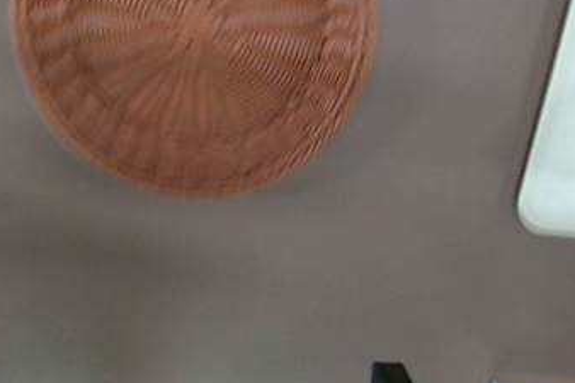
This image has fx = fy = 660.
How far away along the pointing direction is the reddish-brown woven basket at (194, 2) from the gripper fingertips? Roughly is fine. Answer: 17 in.
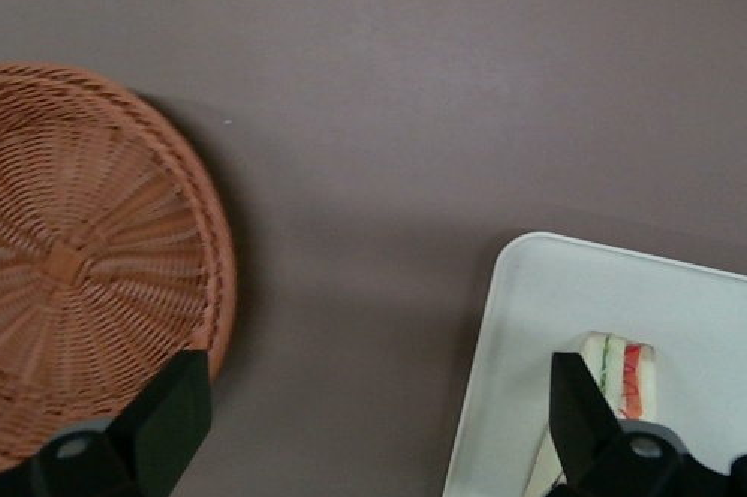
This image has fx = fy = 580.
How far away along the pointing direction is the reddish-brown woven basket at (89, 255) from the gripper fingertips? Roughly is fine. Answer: 11 in.
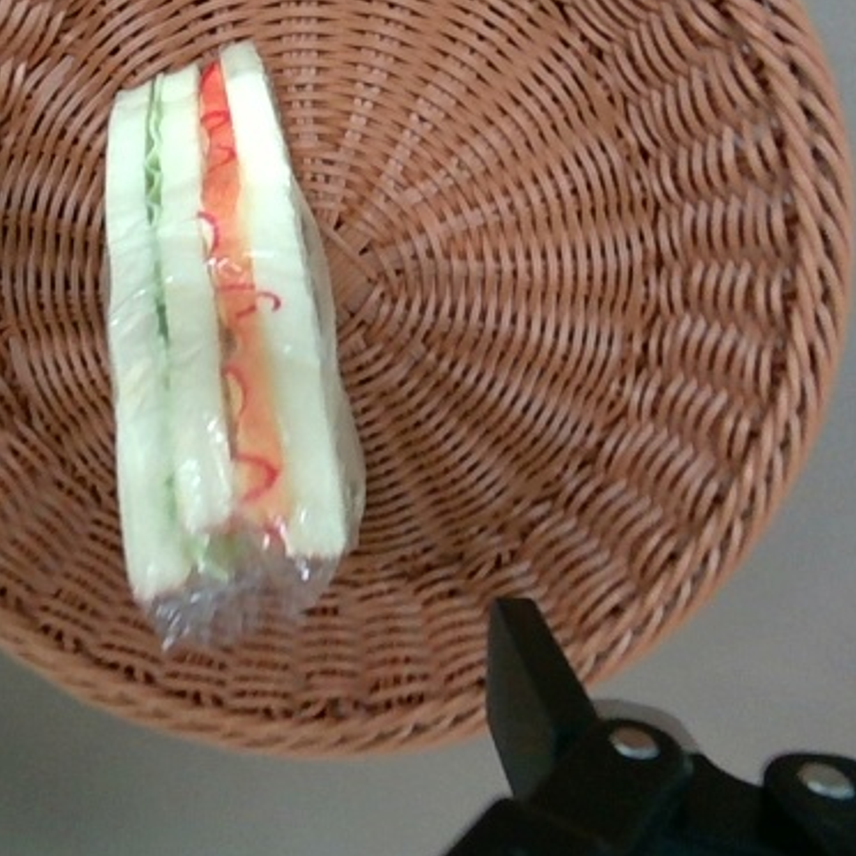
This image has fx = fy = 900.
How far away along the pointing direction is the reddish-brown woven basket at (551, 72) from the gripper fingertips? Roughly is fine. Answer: 5 in.
